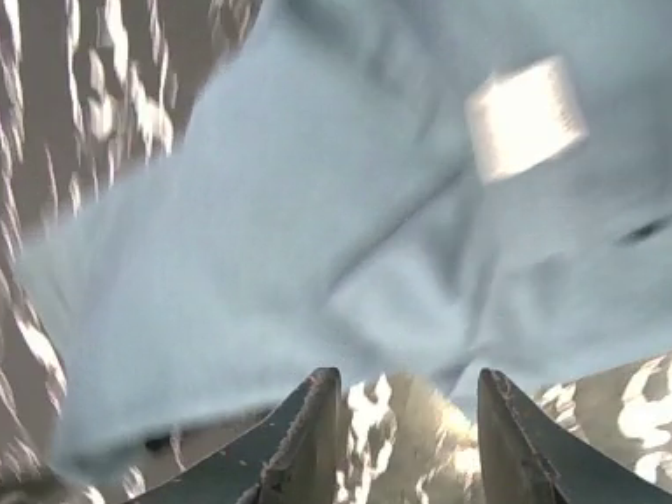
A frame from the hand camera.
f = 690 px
Give the lateral move that would center the gripper on the cloth at pixel (x=426, y=205). Answer in a sentence. Don't guess: give null if it isn't shown. -> To line the gripper up with the cloth at pixel (x=426, y=205), it needs to move 0.007 meters right.
Give a pixel on a white label, and its distance along the optical axis in metres. Don't guess: give null if it isn't shown. -> (x=527, y=116), 0.255 meters
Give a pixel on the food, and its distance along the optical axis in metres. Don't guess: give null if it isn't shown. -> null
